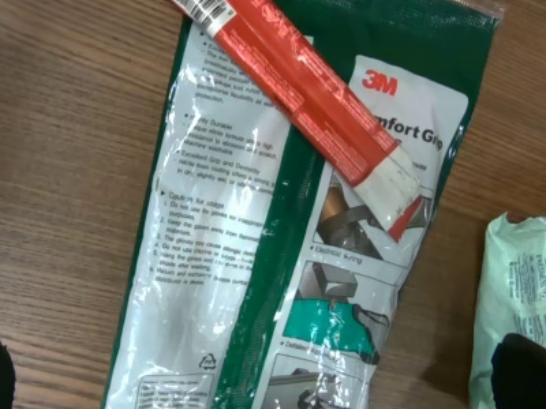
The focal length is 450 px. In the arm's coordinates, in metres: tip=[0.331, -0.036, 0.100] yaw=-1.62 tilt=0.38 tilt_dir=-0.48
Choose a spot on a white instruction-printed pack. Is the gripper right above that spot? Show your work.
White instruction-printed pack: pixel (272, 267)
Where the gripper would land: (222, 257)
Offset right in the image ≈ 0.022 m
Offset up in the image ≈ -0.006 m
Image right, in the arm's axes = (cos(yaw), sin(yaw)) = (cos(-1.62), sin(-1.62)) = (-0.049, -0.999)
Image up, in the arm's axes = (-sin(yaw), cos(yaw)) = (0.999, -0.049)
Move = offset right × image right + offset up × image up = 0.022 × (-0.049, -0.999) + (-0.006) × (0.999, -0.049) = (-0.007, -0.022) m
New position = tip + move = (0.331, -0.036) + (-0.007, -0.022) = (0.324, -0.058) m
Length of the move = √((-0.007)² + (-0.022)²) = 0.023 m
Lined up (within 0.02 m)? 0.023 ≥ 0.02, so no
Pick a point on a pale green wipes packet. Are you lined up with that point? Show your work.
Pale green wipes packet: pixel (545, 292)
Where the gripper would land: (222, 257)
Offset right in the image ≈ 0.149 m
Offset up in the image ≈ -0.018 m
Image right, in the arm's axes = (cos(yaw), sin(yaw)) = (cos(-1.62), sin(-1.62)) = (-0.049, -0.999)
Image up, in the arm's axes = (-sin(yaw), cos(yaw)) = (0.999, -0.049)
Move = offset right × image right + offset up × image up = 0.149 × (-0.049, -0.999) + (-0.018) × (0.999, -0.049) = (-0.025, -0.148) m
New position = tip + move = (0.331, -0.036) + (-0.025, -0.148) = (0.306, -0.184) m
Length of the move = √((-0.025)² + (-0.148)²) = 0.150 m
Lined up (within 0.02 m)? 0.150 ≥ 0.02, so no
